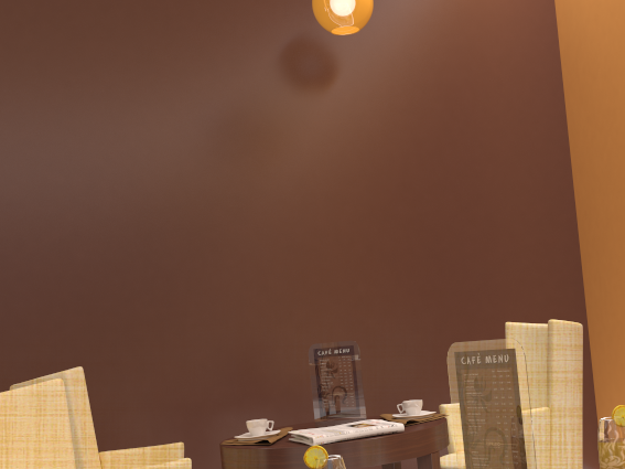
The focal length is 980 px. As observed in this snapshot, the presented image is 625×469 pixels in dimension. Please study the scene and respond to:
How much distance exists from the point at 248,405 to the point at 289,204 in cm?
108

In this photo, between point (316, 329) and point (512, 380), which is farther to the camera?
point (316, 329)

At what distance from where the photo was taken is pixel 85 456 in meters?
3.25

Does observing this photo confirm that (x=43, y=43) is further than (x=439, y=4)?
No

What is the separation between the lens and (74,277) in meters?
5.00

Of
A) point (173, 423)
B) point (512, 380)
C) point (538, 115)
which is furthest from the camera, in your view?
point (538, 115)

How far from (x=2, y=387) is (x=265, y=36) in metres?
2.24

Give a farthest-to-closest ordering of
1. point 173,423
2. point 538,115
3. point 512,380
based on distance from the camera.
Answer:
point 538,115 > point 173,423 > point 512,380

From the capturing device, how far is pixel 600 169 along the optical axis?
506 cm

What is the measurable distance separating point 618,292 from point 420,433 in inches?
77.5

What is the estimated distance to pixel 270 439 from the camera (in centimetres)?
345

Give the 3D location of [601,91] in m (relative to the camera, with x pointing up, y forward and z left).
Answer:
(0.74, 4.98, -1.48)

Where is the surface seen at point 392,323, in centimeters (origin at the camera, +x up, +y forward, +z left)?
(-48, 528, -44)

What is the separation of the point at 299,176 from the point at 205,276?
732mm

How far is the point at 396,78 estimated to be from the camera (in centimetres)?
543

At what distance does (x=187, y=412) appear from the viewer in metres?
5.05

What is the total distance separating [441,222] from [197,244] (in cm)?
132

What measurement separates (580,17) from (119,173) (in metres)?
2.55

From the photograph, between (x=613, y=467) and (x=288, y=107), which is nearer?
(x=613, y=467)

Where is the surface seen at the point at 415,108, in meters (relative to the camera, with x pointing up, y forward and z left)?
(0.69, 5.42, -0.57)

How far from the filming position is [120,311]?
504cm

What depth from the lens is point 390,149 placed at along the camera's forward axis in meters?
5.38

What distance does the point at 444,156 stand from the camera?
541cm
